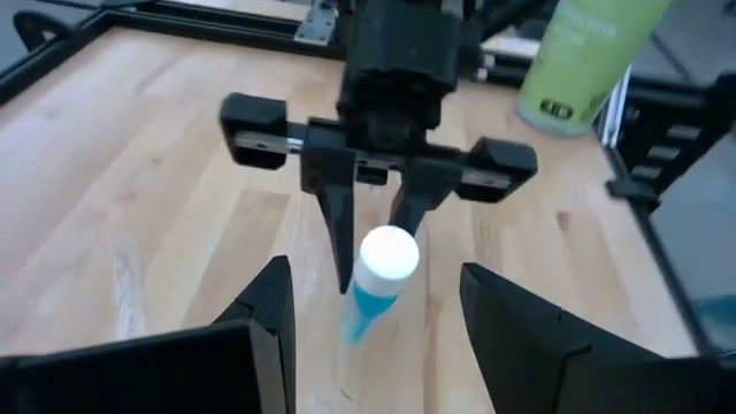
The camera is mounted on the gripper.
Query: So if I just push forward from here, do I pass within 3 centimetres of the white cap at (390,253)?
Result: yes
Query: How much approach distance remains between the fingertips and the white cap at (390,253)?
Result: 3.9 centimetres
